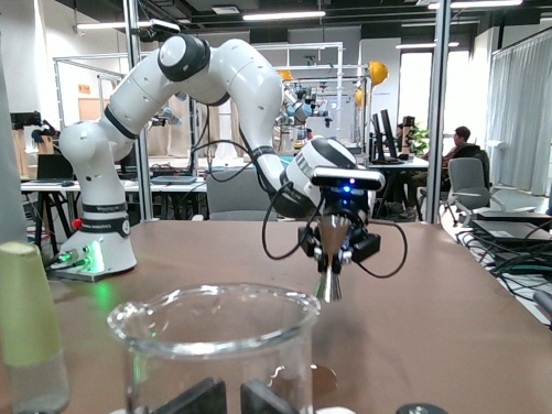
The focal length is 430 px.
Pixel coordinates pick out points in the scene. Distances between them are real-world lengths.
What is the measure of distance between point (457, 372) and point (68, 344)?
2.178 ft

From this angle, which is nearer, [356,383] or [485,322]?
[356,383]

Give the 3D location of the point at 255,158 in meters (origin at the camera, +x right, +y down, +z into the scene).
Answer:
(-0.045, -0.102, 0.906)

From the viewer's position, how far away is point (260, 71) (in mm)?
919

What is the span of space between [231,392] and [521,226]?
1545mm

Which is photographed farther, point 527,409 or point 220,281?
point 220,281

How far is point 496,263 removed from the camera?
3.797 ft

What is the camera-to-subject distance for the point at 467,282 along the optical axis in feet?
3.380

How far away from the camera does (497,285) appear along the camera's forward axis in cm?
100.5

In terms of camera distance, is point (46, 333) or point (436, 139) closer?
point (46, 333)

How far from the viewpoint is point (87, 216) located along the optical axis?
107.2 centimetres

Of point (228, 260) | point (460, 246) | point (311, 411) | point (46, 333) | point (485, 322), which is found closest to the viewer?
point (311, 411)

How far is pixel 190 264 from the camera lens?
1.190 metres

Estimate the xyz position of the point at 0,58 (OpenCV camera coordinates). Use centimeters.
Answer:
(-117.4, -63.1, 180.3)

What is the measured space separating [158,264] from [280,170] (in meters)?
0.523

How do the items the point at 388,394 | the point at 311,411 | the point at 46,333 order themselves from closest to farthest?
the point at 311,411, the point at 46,333, the point at 388,394

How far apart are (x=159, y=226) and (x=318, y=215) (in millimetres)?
1067

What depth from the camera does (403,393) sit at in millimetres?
603

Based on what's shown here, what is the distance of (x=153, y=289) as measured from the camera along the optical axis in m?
1.009

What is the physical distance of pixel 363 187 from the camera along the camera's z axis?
73.9cm

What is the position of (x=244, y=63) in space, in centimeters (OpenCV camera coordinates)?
(-6.9, -30.8, 93.0)

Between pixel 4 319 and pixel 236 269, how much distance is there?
0.679 metres

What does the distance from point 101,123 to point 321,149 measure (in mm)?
559
